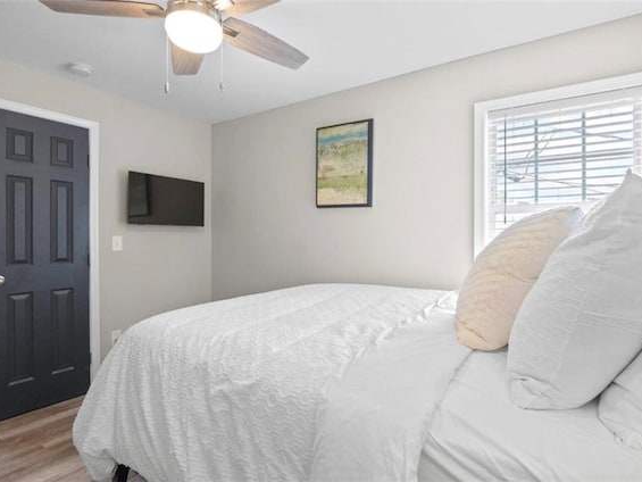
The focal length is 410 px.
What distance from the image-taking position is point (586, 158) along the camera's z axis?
7.65ft

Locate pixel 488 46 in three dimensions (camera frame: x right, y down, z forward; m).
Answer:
(1.04, -1.22, 2.53)

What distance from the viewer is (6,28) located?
7.58 feet

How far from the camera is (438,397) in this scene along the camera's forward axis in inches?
42.5

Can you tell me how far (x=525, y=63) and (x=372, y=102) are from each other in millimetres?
1055

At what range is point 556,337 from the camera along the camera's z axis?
1.01 m

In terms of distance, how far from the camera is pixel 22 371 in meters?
2.76

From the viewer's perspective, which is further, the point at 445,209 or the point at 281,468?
the point at 445,209

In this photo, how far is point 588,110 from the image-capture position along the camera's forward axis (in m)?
2.33

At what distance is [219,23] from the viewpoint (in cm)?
177

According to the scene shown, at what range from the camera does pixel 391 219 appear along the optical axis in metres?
3.01

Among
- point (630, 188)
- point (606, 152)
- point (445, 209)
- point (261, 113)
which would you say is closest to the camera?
point (630, 188)

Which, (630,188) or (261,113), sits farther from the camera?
(261,113)

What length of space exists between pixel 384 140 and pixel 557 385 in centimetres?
231

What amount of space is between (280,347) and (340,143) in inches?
84.4

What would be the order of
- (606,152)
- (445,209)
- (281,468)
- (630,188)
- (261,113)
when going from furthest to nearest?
1. (261,113)
2. (445,209)
3. (606,152)
4. (281,468)
5. (630,188)

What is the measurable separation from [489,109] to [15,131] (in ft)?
10.2

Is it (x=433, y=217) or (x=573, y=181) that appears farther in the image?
(x=433, y=217)

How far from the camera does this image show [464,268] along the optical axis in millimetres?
2699

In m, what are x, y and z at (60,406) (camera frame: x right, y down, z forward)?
(-1.86, 1.18, 2.91)

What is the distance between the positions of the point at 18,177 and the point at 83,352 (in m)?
1.35

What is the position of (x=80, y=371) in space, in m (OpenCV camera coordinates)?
(-1.82, 0.98, 3.08)

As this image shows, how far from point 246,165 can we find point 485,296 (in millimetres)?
2927
